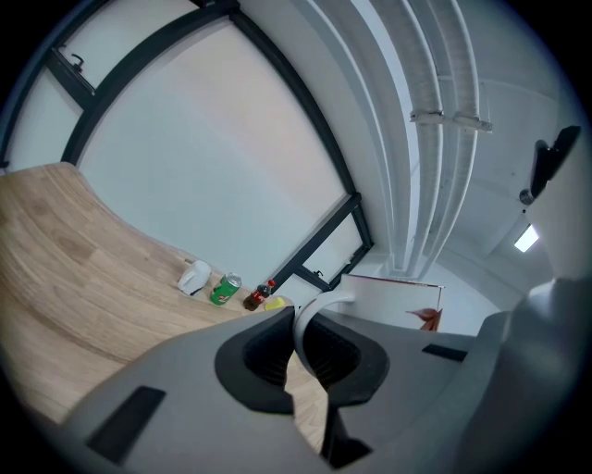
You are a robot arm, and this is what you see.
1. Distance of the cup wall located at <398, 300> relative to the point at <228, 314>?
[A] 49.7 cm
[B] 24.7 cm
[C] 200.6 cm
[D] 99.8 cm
A
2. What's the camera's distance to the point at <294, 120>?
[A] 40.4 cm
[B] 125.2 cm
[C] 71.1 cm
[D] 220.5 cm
C
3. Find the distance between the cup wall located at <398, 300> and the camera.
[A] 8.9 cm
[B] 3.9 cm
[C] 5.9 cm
A
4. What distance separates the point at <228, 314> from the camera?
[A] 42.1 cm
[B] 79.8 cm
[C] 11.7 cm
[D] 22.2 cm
A
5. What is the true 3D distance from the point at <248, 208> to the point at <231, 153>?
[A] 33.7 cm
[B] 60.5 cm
A
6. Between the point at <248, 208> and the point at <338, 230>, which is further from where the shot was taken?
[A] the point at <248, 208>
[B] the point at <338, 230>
B
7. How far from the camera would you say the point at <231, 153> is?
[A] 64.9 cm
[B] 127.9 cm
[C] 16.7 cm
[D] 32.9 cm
A
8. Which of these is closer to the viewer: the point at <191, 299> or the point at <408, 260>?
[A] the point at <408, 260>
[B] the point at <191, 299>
B
